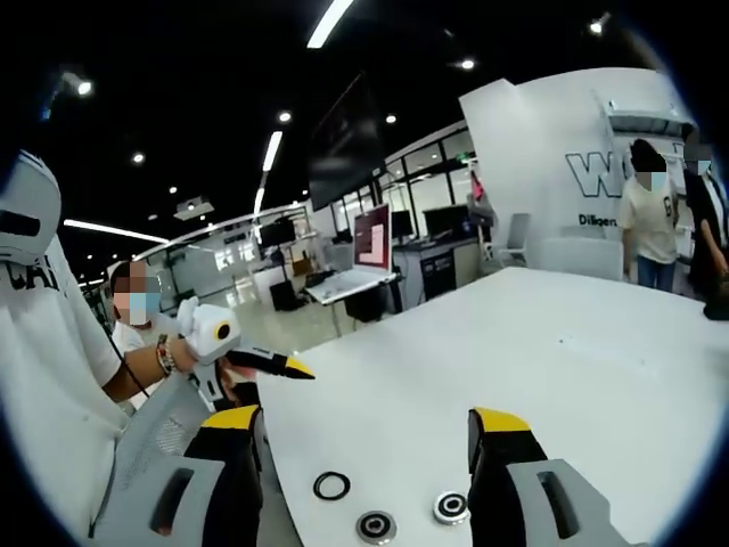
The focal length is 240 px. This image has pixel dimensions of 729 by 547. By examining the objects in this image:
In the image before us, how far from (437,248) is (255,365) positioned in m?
2.179

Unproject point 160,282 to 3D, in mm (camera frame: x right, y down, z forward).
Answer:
(-4490, -261, 3803)

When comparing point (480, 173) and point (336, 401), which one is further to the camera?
point (480, 173)

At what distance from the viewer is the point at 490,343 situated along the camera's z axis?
0.481 metres

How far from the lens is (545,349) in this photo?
15.65 inches

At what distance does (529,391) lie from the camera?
31.0 centimetres

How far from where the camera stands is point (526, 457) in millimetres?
71

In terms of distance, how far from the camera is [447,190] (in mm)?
3543

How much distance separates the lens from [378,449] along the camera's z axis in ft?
0.936

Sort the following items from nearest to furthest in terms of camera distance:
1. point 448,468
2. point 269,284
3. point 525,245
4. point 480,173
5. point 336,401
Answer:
point 448,468, point 336,401, point 525,245, point 480,173, point 269,284

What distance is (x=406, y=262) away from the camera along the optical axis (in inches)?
90.07

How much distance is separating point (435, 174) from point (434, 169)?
0.104 metres

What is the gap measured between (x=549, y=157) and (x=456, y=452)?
8.514 feet

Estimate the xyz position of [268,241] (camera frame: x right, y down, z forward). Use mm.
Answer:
(-1561, -839, 3534)

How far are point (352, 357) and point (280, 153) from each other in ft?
12.616

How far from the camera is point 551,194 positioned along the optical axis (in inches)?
66.02

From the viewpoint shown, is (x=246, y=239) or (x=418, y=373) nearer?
(x=418, y=373)
